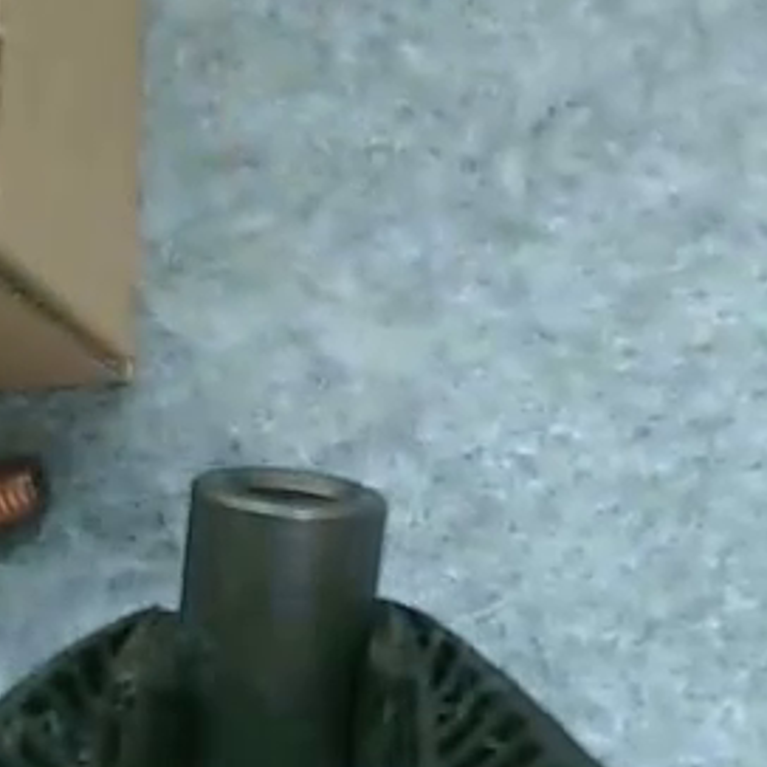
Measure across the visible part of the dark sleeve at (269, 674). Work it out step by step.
True size ≈ 1.6 cm
Edge pixels: (184, 662), (360, 687)
Size in the image = √((360 - 184)² + (687 - 662)²) = 178 px
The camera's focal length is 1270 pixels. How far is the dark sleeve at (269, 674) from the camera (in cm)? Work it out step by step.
Distance = focal length · true size / size in the image = 1270 · 1.6 / 178 = 11.4 cm
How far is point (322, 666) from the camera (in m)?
0.11
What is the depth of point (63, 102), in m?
0.17
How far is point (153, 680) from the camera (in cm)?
11.2
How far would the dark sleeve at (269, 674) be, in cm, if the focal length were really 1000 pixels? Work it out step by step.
Distance = focal length · true size / size in the image = 1000 · 1.6 / 178 = 9.0 cm
